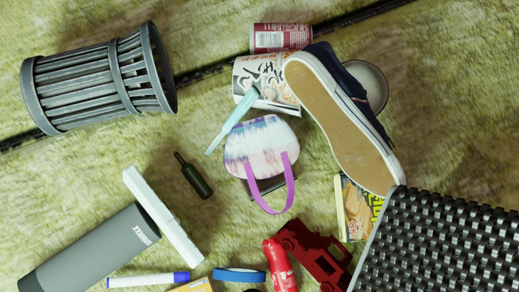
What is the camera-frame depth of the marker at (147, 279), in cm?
92.9
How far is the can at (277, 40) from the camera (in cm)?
97.7
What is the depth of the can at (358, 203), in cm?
94.3
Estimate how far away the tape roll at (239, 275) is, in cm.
91.3
